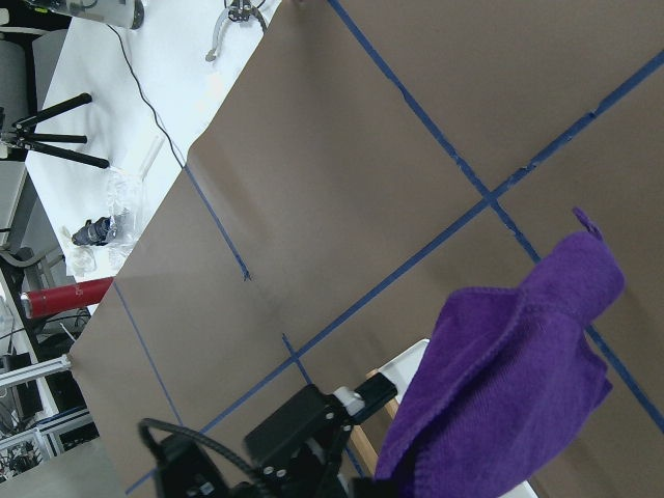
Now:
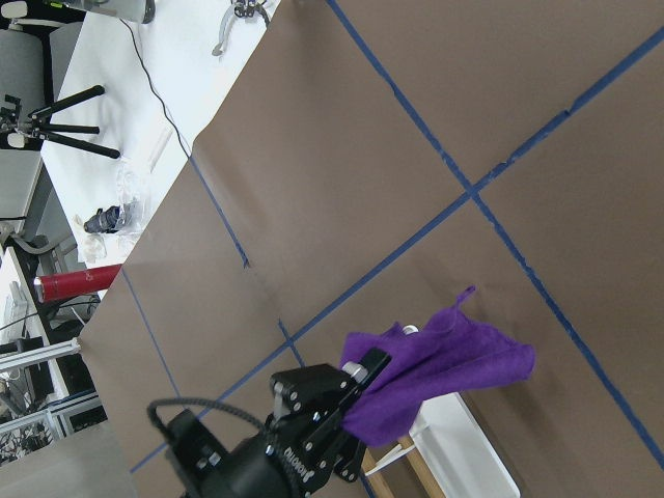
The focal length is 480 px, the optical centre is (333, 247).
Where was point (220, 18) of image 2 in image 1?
[213, 22]
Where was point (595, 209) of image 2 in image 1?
[623, 215]
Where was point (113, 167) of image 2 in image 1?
[102, 177]
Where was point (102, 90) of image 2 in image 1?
[89, 98]
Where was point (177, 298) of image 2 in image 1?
[174, 312]
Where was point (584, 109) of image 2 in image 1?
[610, 111]
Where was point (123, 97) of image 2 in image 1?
[112, 104]
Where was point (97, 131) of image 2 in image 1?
[84, 140]
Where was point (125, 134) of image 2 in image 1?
[114, 143]
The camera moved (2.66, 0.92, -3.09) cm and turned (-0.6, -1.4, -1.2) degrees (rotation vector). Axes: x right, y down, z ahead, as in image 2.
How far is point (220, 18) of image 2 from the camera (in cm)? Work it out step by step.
In image 1: (213, 22)
Lens distortion: small
Corrected for the turn = (213, 22) rotated by (0.6, 1.4, 1.2) degrees = (230, 15)
Disparity in x = 230 - 220 = 10 px
Pixels from centre = 230 - 333 = -103 px
Depth = (focal length · move right - pixels from centre · move ahead) / disparity = (480 · 2.66 - (-103) · (-3.09)) / 10 = (1276.8 - 318.27) / 10 = 958.53 / 10 = 95.9 cm
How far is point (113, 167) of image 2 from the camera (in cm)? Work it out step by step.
In image 1: (102, 177)
Lens distortion: small
Corrected for the turn = (102, 177) rotated by (0.6, 1.4, 1.2) degrees = (117, 168)
Disparity in x = 117 - 113 = 4 px, too small to triangulate
Depth ≈ 131.5 cm
